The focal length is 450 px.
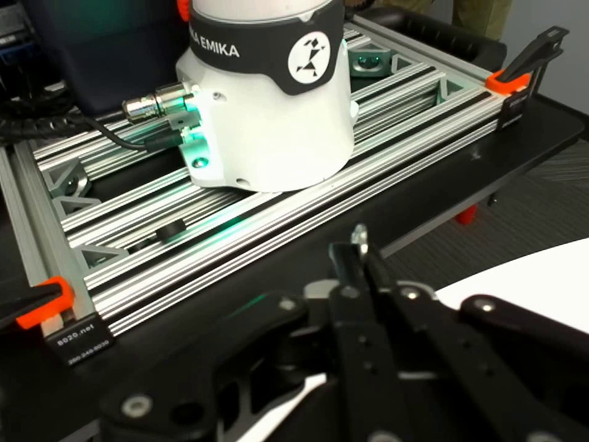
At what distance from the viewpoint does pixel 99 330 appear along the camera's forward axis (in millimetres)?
321

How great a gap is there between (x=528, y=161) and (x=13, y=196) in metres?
0.500

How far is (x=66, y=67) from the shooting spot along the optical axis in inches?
17.58

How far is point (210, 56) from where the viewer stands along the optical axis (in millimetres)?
331

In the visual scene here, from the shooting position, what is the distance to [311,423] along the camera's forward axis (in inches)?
3.28

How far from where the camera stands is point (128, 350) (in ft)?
1.099

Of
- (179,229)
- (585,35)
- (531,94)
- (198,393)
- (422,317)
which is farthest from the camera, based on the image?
(585,35)

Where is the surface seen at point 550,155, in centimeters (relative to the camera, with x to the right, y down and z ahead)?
(26.0, -6.7, 47.5)

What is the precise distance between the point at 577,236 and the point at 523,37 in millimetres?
852

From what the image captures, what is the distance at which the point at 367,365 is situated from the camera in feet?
0.298

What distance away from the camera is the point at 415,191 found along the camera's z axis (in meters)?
0.436

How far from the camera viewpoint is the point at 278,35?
30.6 cm

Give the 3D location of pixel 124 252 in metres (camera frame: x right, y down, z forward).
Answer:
(-0.136, 0.025, 0.353)

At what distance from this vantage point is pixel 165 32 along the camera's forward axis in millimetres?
469

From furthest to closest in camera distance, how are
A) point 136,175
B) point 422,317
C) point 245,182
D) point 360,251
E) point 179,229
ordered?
point 136,175 > point 245,182 > point 179,229 > point 360,251 > point 422,317

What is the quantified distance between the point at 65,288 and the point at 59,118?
0.167 m

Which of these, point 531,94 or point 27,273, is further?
point 531,94

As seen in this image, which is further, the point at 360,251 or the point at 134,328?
the point at 134,328

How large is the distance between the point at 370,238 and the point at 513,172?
169mm

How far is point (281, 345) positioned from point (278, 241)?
275mm

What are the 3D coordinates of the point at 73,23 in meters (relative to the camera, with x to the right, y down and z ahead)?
(-0.209, -0.187, 0.415)

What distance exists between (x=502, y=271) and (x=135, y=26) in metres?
0.451

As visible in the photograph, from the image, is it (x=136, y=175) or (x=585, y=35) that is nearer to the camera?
(x=136, y=175)
